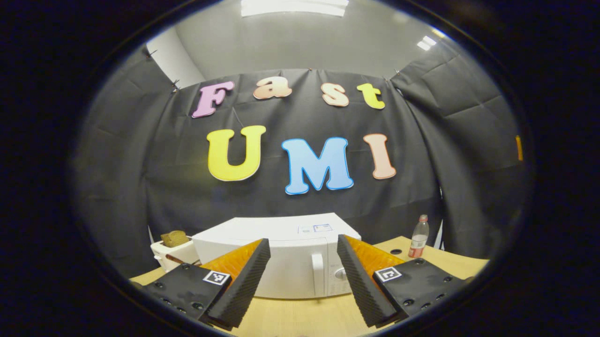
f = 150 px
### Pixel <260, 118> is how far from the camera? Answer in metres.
0.818

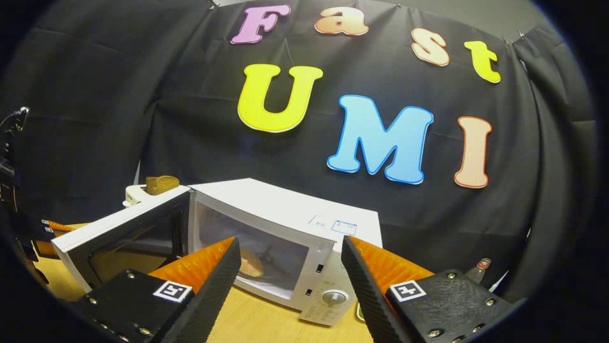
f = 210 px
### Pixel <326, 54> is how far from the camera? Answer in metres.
0.693

